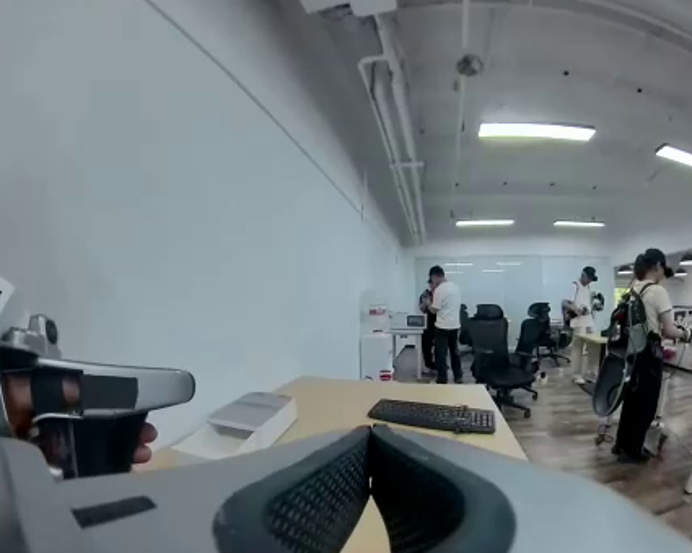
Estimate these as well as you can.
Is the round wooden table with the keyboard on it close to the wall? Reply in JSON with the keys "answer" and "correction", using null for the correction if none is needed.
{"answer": "yes", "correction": "The table isn't round; it has straight edges and corners."}
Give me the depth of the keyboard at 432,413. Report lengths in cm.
74 cm.
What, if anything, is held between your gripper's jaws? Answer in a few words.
Nothing, as far as I can see.
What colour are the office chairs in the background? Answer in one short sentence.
The office chairs are black.
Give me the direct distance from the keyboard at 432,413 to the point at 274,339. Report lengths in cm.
79 cm.
